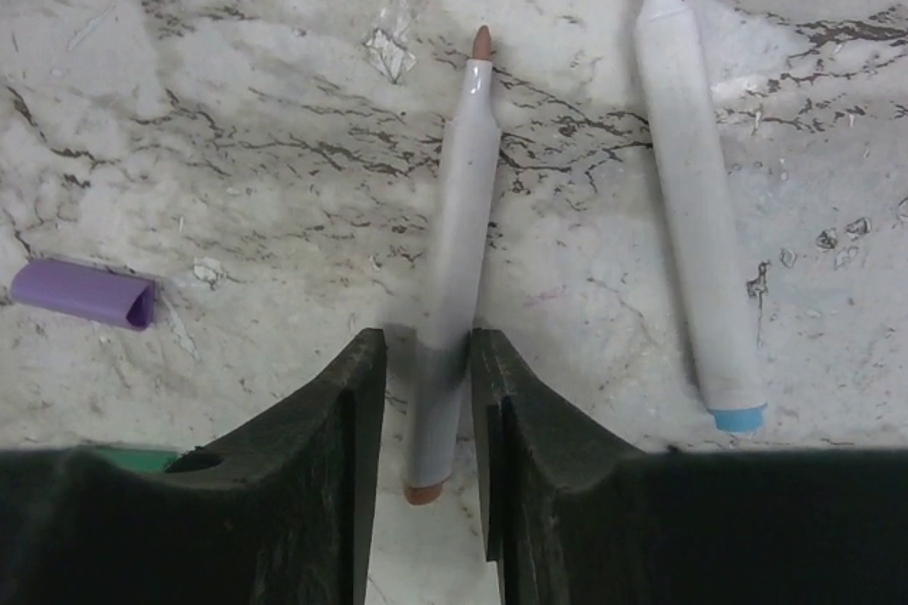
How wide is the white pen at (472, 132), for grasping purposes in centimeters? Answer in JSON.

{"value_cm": 1.2}

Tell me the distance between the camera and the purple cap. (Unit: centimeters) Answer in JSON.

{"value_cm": 14.8}

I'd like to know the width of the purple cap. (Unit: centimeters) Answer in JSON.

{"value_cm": 1.2}

